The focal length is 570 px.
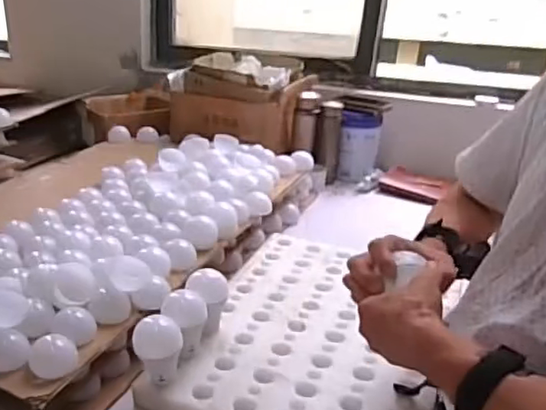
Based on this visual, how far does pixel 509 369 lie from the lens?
47.8 centimetres

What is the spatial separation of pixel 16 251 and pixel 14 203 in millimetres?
262

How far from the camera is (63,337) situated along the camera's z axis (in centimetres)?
73.5

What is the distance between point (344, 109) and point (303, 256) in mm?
653

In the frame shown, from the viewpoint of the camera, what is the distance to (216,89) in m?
1.650

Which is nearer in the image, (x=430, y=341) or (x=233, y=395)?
(x=430, y=341)

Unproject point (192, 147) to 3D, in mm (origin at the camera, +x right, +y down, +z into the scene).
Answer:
(-208, -145, 1464)

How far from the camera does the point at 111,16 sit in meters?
2.188

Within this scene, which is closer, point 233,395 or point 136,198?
point 233,395

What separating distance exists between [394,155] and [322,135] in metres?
0.240

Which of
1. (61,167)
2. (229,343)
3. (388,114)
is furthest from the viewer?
(388,114)

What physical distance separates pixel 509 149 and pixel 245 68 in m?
1.166

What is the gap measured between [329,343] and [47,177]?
84.9 centimetres

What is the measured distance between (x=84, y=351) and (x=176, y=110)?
1090 millimetres

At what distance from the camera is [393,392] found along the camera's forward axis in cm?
76.1

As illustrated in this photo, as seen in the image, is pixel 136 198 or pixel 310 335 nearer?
pixel 310 335

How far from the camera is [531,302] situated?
580 mm

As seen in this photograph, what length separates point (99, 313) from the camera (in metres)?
0.835

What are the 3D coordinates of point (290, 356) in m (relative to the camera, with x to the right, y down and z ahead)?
(0.025, 0.220, 0.826)

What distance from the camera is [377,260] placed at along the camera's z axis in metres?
0.637

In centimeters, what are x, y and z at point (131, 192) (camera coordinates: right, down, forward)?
(-31.0, -2.8, 123.4)

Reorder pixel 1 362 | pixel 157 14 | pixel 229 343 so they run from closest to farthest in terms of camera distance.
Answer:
pixel 1 362, pixel 229 343, pixel 157 14

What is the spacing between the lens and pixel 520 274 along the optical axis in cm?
60.9
